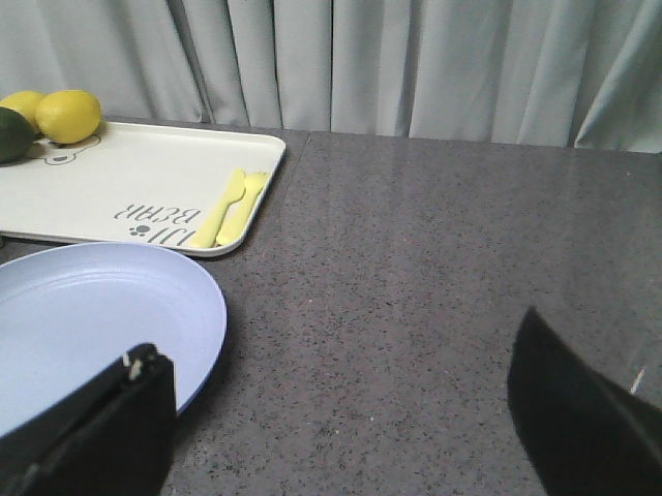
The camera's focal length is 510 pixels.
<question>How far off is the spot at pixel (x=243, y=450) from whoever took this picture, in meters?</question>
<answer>Roughly 0.322 m from the viewpoint.</answer>
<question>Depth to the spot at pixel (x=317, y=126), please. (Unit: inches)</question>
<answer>Approximately 29.0 in.</answer>
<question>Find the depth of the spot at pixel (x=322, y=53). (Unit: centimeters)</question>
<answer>Around 67.3 cm.</answer>
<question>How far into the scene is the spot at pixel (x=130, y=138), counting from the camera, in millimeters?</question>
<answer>About 684 mm.</answer>
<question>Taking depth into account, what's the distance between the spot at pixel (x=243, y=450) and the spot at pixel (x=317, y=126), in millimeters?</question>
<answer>~508 mm</answer>
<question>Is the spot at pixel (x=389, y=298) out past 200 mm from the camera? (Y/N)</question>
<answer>Y</answer>
